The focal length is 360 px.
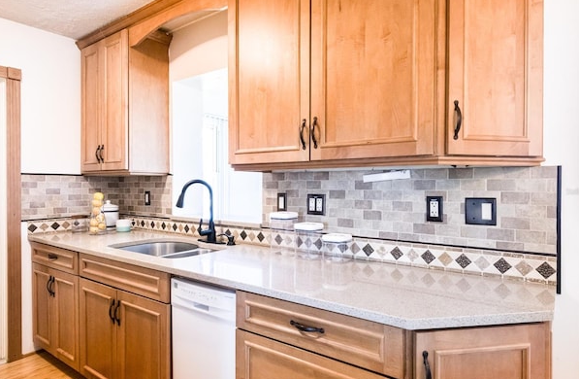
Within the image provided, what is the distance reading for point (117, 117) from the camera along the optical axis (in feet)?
8.45

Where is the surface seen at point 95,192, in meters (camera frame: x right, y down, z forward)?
(-1.67, 0.03, 3.06)

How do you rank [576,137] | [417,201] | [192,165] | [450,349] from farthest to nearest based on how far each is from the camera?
[192,165], [417,201], [576,137], [450,349]

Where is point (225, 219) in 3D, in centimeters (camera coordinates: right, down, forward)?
(-44, 21, 246)

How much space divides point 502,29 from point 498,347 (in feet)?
3.53

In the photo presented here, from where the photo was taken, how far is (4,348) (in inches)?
100

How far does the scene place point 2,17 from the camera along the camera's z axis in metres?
2.52

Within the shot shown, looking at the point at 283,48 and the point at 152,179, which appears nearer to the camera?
the point at 283,48

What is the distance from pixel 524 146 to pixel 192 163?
87.3 inches

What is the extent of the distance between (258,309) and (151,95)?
1.96m

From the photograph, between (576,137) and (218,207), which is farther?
(218,207)

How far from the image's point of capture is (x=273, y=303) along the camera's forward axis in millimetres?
1293

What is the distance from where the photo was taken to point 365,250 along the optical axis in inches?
69.6

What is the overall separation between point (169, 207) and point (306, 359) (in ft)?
6.15

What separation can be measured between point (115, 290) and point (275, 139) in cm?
120

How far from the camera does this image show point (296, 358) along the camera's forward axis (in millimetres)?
1238

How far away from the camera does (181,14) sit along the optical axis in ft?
7.12

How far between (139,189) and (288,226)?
5.25ft

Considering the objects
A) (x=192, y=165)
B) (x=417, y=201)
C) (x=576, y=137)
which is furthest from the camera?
(x=192, y=165)

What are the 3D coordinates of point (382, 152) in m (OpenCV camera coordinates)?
(0.36, -0.14, 1.37)

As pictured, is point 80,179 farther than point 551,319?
Yes

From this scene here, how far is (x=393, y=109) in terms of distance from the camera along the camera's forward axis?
4.42 ft

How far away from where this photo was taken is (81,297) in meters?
2.17
